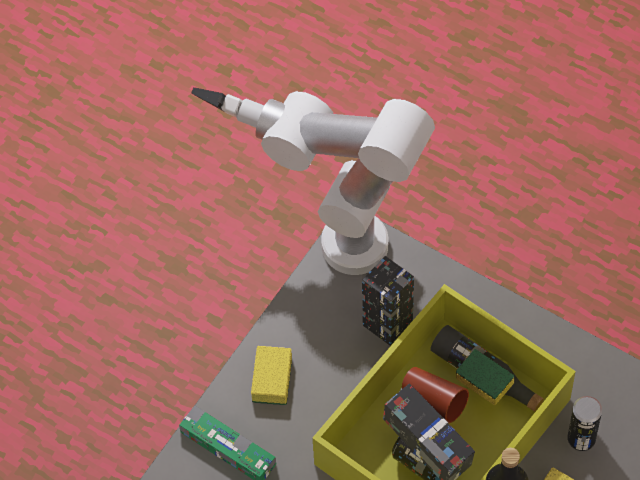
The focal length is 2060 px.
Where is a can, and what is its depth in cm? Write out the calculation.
Location: (584, 423)
Opposite edges: (570, 420), (598, 426)
Size in the image = sqrt((598 - 570)**2 + (426 - 420)**2) = 29 px
Actual size ~ 5.2 cm
Depth = focal length * actual size / size in the image = 2060 * 5.2 / 29 = 369.4 cm
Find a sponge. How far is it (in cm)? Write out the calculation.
Location: (485, 377)
Opposite edges: (463, 362), (506, 391)
Size in the image = sqrt((506 - 463)**2 + (391 - 362)**2) = 52 px
Actual size ~ 9.8 cm
Depth = focal length * actual size / size in the image = 2060 * 9.8 / 52 = 388.2 cm
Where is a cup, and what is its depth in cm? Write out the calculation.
Location: (438, 393)
Opposite edges: (409, 370), (463, 409)
Size in the image = sqrt((463 - 409)**2 + (409 - 370)**2) = 67 px
Actual size ~ 12.3 cm
Depth = focal length * actual size / size in the image = 2060 * 12.3 / 67 = 378.2 cm
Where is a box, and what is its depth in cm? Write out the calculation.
Location: (227, 444)
Opposite edges: (185, 417), (269, 471)
Size in the image = sqrt((269 - 185)**2 + (471 - 417)**2) = 100 px
Actual size ~ 19.2 cm
Depth = focal length * actual size / size in the image = 2060 * 19.2 / 100 = 395.5 cm
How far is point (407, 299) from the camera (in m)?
3.866
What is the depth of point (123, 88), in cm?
500.2
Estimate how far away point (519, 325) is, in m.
3.969
